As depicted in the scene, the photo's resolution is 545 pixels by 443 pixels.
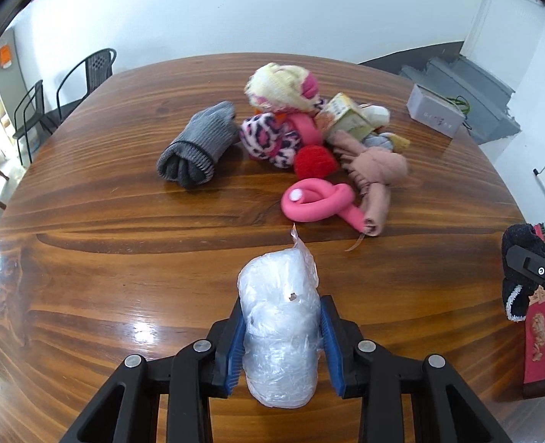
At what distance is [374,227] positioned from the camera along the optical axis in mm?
182

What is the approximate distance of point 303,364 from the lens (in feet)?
0.282

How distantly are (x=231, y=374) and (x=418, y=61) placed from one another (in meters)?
2.182

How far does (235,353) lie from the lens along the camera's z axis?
0.075m

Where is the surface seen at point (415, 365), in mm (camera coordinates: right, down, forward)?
(50, 49, 59)

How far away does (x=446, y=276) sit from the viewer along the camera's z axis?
0.606 feet

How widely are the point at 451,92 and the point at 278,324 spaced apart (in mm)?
1839

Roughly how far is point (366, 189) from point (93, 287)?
0.272m

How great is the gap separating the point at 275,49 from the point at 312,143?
172.0 cm

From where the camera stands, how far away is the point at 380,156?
193mm

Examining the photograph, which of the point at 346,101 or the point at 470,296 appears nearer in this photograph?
the point at 470,296

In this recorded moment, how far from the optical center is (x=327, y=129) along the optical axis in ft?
0.816

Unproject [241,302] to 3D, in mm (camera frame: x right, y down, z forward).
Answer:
(-14, 37, 103)

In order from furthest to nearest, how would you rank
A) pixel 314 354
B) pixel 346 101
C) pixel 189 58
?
1. pixel 189 58
2. pixel 346 101
3. pixel 314 354

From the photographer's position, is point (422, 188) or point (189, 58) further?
point (189, 58)

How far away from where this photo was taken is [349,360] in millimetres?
66

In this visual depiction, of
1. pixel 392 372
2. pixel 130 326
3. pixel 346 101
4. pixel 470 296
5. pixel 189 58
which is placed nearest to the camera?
pixel 392 372

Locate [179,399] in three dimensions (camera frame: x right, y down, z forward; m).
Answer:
(-0.027, 0.048, 0.048)

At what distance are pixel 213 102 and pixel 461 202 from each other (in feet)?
1.327

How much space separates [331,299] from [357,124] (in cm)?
21.2

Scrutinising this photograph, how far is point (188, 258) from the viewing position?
0.613ft

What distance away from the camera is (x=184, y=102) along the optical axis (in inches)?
13.65
